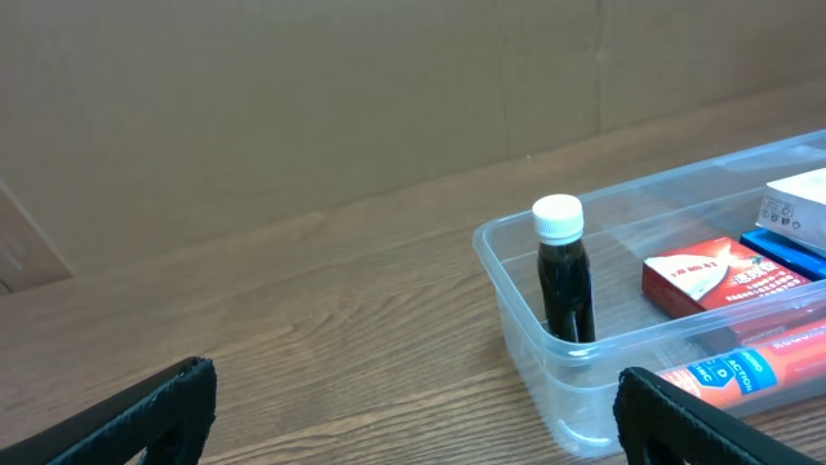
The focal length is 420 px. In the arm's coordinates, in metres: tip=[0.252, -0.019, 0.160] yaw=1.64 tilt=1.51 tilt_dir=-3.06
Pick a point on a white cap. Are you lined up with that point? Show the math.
White cap: at (558, 208)
Spot straight below the gripper: below the picture
Error right in the picture ≈ 0.079 m
Error up in the picture ≈ 0.166 m
Picture right, in the arm's axes = (cos(yaw), sin(yaw)) = (cos(1.64), sin(1.64)) = (-0.069, 0.998)
Picture up, in the arm's axes = (-sin(yaw), cos(yaw)) = (-0.998, -0.069)
Move = error right × picture right + error up × picture up = 0.079 × (-0.069, 0.998) + 0.166 × (-0.998, -0.069) = (-0.171, 0.067) m
Goal = tip + move = (0.252, -0.019) + (-0.171, 0.067) = (0.081, 0.048) m
Distance to move = √((-0.171)² + 0.067²) = 0.184 m
Lined up (within 0.02 m)? 0.184 ≥ 0.02, so no
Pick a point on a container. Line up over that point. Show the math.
Container: at (687, 206)
Spot straight below the gripper: below the picture
Error right in the picture ≈ 0.184 m
Error up in the picture ≈ 0.210 m
Picture right, in the arm's axes = (cos(yaw), sin(yaw)) = (cos(1.64), sin(1.64)) = (-0.069, 0.998)
Picture up, in the arm's axes = (-sin(yaw), cos(yaw)) = (-0.998, -0.069)
Move = error right × picture right + error up × picture up = 0.184 × (-0.069, 0.998) + 0.210 × (-0.998, -0.069) = (-0.222, 0.169) m
Goal = tip + move = (0.252, -0.019) + (-0.222, 0.169) = (0.030, 0.150) m
Distance to move = √((-0.222)² + 0.169²) = 0.279 m
Lined up to begin with (within 0.02 m)? 0.279 ≥ 0.02, so no
